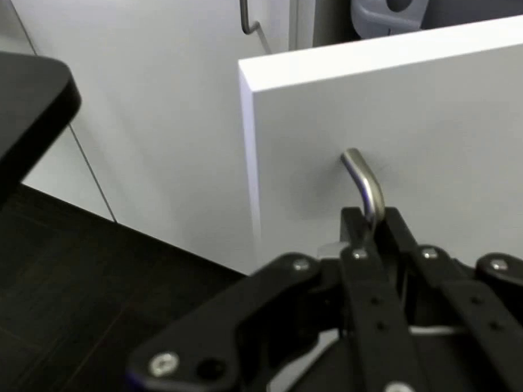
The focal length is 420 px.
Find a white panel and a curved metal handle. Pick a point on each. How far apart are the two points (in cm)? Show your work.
White panel: at (437, 142), depth ≈ 16.0 cm
Curved metal handle: at (362, 177), depth ≈ 14.5 cm
Difference across the image ≈ 3.4 cm
Depth difference = 16.0 - 14.5 = 1.5 cm
Straight-line distance = √(difference across the image² + depth difference²) = √(3.4² + 1.5²) = 3.7 cm
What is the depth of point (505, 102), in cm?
15.5
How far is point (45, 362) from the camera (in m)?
0.956
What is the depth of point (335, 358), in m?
0.088
